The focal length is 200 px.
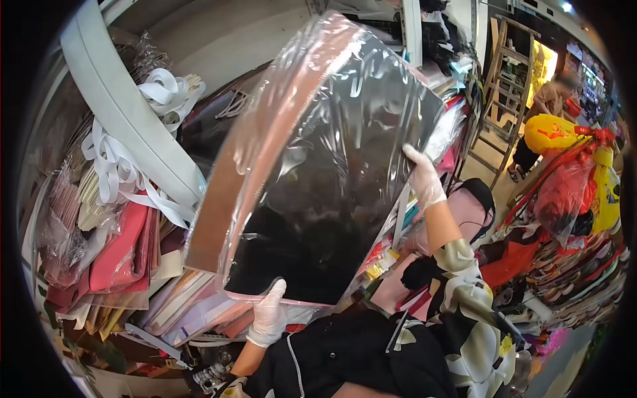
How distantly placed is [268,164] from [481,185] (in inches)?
48.26

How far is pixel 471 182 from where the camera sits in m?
0.993

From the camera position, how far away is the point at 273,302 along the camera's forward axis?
309 mm

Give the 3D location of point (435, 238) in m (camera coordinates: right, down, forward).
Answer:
(0.225, 0.082, 0.368)

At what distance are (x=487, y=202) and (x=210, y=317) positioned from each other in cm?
142.2

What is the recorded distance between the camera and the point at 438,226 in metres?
0.368

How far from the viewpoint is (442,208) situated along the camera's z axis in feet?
1.248

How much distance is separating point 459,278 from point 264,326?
1.171 ft

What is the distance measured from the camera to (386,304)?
1.454m

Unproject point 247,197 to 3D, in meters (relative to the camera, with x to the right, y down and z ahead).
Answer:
(-0.114, -0.002, 0.280)

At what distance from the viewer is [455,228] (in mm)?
357

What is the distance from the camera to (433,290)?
1.099 ft

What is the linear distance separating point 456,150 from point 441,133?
41.3 centimetres

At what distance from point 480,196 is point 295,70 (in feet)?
3.907

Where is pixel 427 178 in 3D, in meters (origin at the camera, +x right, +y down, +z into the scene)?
(0.223, -0.045, 0.407)

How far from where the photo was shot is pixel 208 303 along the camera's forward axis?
459mm

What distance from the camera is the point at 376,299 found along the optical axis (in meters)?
1.479
